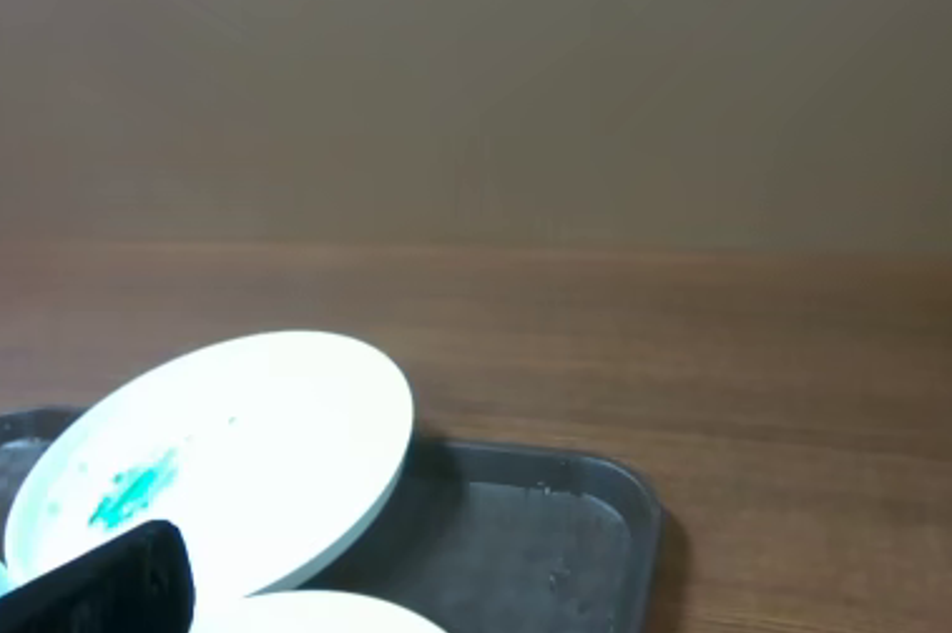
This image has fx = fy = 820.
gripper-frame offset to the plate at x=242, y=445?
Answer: You'd move 17.7 centimeters left, 18.7 centimeters down and 26.8 centimeters forward.
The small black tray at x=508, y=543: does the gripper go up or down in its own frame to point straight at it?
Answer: The gripper should go down.
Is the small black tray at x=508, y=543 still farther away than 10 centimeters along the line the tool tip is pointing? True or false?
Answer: true
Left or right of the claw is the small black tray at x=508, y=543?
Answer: I'd say left.
